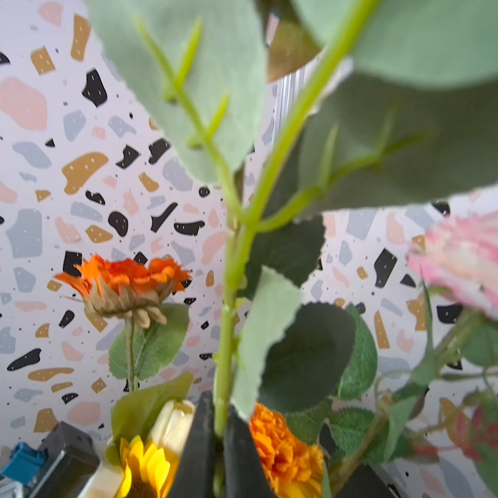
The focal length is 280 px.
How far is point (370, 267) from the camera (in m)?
0.449
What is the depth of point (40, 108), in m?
0.376
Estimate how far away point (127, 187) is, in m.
0.459
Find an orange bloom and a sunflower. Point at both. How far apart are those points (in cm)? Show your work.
Orange bloom: pixel (291, 460), depth ≈ 16.5 cm
Sunflower: pixel (122, 290), depth ≈ 19.3 cm
Gap across the image ≈ 13.9 cm
Depth gap = 19.3 - 16.5 = 2.8 cm
Distance = sqrt(gap across the image^2 + depth gap^2) = sqrt(13.9^2 + 2.8^2) = 14.2 cm
